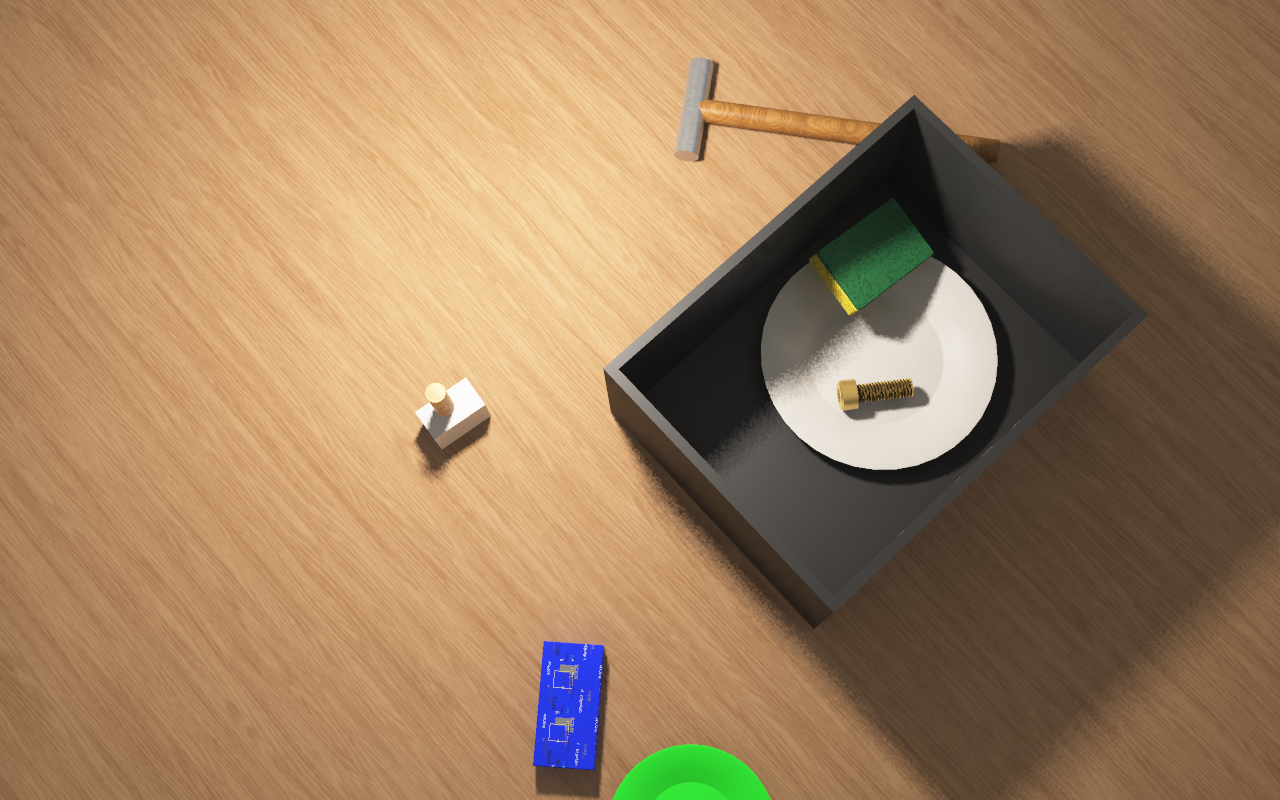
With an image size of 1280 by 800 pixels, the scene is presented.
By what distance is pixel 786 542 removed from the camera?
137.6 cm

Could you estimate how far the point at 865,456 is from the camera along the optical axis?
54.22 inches

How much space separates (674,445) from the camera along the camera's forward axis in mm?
1238

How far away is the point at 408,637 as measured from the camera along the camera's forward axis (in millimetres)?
1363

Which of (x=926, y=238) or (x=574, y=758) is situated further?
(x=926, y=238)

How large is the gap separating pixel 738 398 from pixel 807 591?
0.854 ft

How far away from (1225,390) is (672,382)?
1.861 feet

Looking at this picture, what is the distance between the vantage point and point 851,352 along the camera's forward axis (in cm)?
141.8

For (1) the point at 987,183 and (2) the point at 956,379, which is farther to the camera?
(2) the point at 956,379

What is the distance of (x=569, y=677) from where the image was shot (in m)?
1.326

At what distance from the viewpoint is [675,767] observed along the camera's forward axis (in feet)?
4.320

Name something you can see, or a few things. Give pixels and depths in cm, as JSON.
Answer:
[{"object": "block", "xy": [460, 417], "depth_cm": 136.8}, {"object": "sponge", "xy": [871, 256], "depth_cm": 137.8}]

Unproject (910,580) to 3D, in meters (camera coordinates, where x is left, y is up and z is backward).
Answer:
(-0.270, -0.180, -1.367)

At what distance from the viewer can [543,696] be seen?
4.339 ft

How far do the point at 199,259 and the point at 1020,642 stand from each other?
3.075ft

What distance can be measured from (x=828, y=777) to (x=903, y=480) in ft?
0.992

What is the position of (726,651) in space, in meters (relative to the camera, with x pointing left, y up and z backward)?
(-0.085, -0.248, -1.354)
